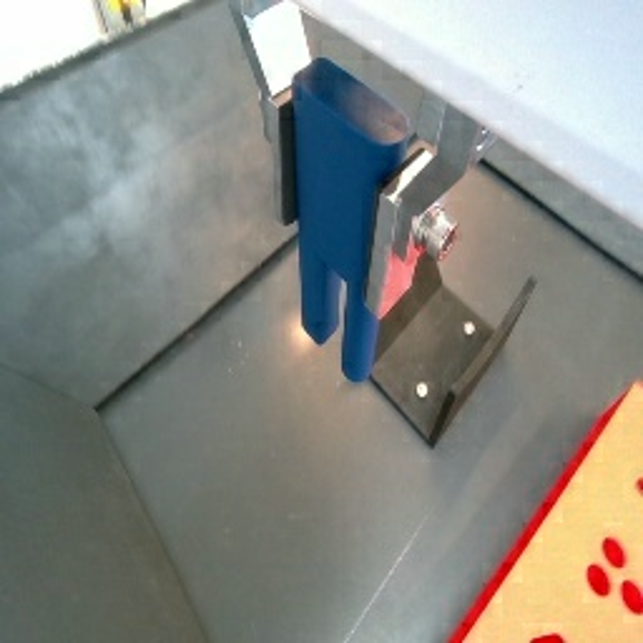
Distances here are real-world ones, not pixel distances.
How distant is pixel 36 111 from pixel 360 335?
0.332 meters

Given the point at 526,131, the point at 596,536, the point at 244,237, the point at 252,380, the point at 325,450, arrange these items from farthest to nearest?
the point at 244,237 → the point at 252,380 → the point at 325,450 → the point at 596,536 → the point at 526,131

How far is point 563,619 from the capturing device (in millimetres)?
243

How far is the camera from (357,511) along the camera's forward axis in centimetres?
32.2

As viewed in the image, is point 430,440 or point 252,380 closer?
point 430,440

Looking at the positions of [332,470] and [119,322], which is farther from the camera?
[119,322]

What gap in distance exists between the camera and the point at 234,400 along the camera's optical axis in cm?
36.7

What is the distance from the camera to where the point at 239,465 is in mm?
339

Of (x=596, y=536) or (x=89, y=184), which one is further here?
(x=89, y=184)

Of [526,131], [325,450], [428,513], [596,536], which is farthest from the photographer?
[325,450]

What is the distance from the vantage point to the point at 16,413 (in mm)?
298

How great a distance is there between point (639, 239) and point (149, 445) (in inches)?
20.93

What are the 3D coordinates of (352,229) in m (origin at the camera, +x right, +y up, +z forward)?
(0.013, 0.024, 0.131)

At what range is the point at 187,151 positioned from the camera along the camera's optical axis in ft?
1.278

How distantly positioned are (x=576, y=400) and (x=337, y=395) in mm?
224

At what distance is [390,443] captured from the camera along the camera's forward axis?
13.71 inches

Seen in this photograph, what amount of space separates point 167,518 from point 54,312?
0.166 m

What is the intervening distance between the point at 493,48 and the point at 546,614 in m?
0.272

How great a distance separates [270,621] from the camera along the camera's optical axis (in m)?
0.287

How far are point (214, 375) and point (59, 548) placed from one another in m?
0.162

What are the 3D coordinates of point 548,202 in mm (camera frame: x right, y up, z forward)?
(286, 112, 475)

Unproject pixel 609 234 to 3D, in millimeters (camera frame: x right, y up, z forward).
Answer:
(335, 76, 442)

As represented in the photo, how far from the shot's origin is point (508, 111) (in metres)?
0.069
